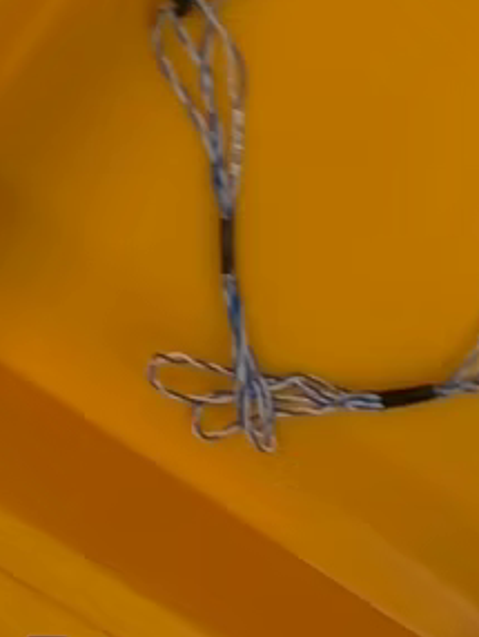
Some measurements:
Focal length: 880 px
Input: From where this photo was taken, how far away is the spot at pixel (368, 602)? A rough figure will do.
Output: 33 cm
Input: what is the distance from camera to the spot at pixel (437, 624) minus the distance to the spot at pixel (214, 63)
A rough figure will do.
Output: 7 cm
Input: Is the spot at pixel (161, 123) less than 50 cm from the camera?
Output: yes
Input: what is distance of the spot at pixel (388, 475) to the camera
A rough figure will do.
Output: 31 cm
Input: From the camera, how far is the spot at pixel (353, 10)? A rough figure will do.
Output: 27 cm
Input: What depth would a depth sensor at the camera report for the spot at pixel (212, 286)? A rough figure will do.
Output: 29 cm
